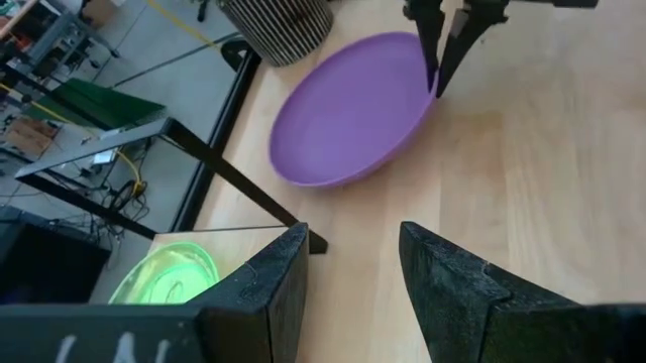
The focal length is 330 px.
Next: pixel (571, 142) or pixel (266, 28), which is closer to the camera?
=> pixel (571, 142)
Camera distance of pixel (180, 94) (cm)? A rough figure will do. Leave out the unit.
=> 286
Need depth of pixel (546, 33) from the camera. Measure in cm. A rough figure will do. Leave out the unit.
=> 29
How far apart, point to point, are pixel (571, 142) and pixel (133, 64) (cm)? A rough figure will do. Leave out the unit.
=> 428
farther from camera: pixel (541, 119) or pixel (449, 90)?
=> pixel (449, 90)
